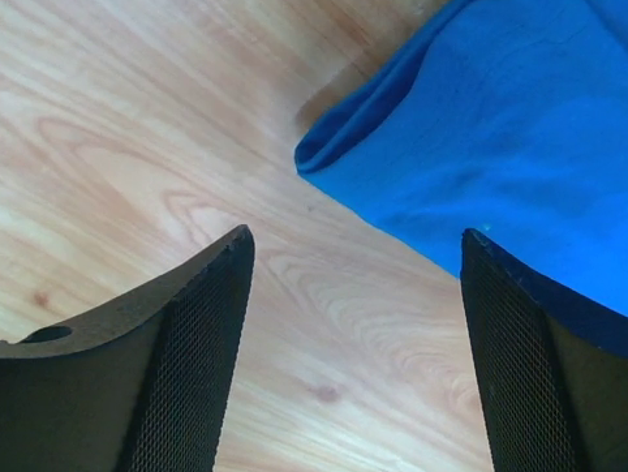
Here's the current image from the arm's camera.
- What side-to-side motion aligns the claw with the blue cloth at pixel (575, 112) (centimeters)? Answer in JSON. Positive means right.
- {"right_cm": 6.4}
